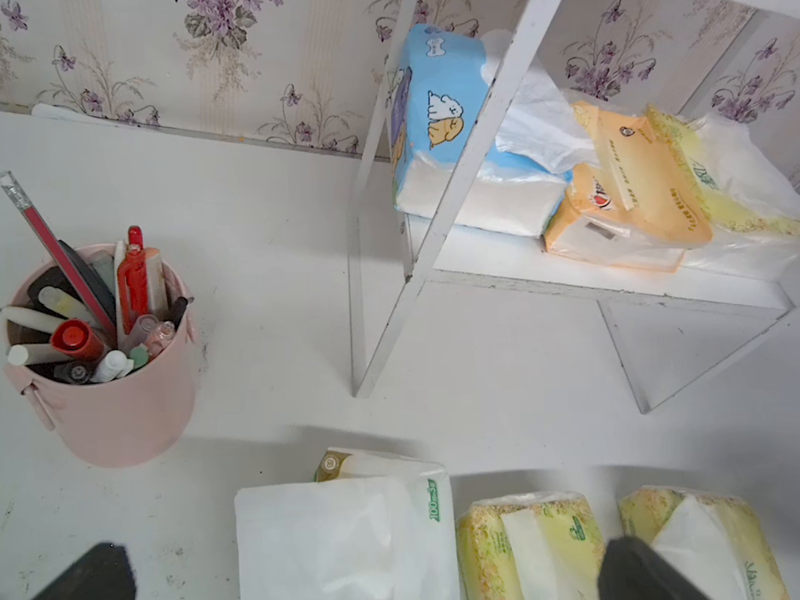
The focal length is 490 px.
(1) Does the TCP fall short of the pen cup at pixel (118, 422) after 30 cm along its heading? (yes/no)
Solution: No
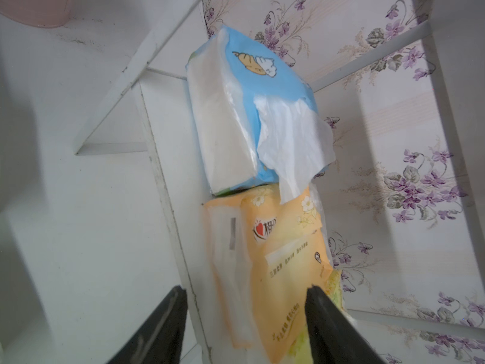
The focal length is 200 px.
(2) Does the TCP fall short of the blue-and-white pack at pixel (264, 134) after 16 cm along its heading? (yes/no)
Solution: No
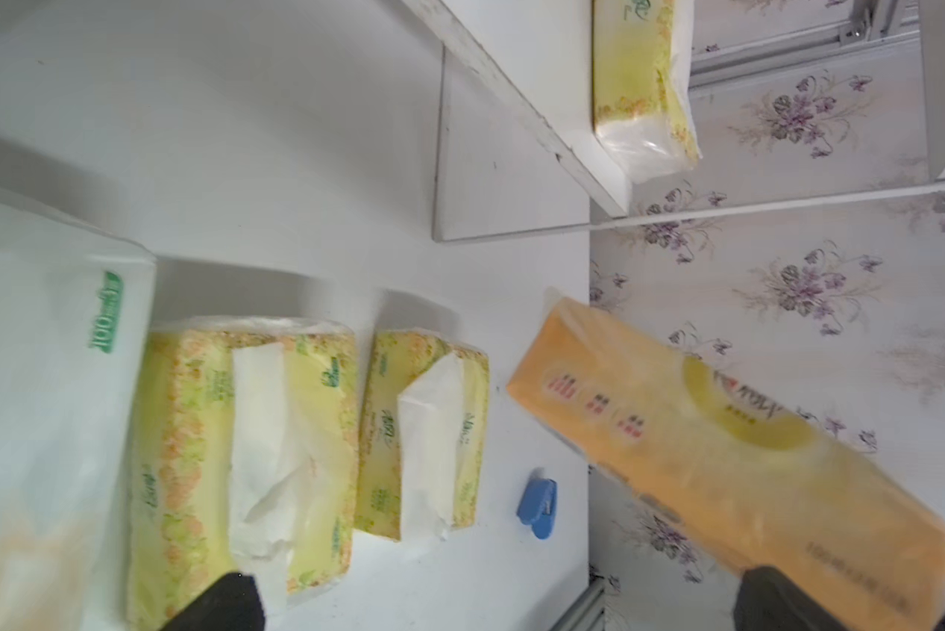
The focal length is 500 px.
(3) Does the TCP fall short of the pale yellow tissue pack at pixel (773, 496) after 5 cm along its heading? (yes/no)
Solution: No
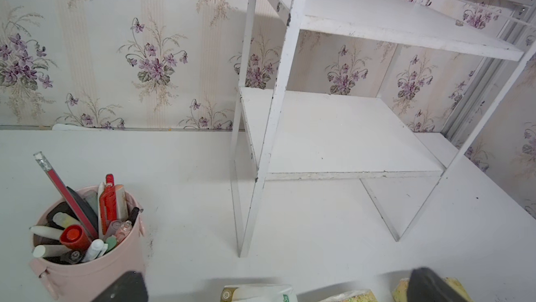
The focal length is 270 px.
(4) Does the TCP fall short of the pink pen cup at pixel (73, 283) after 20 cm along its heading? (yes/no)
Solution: No
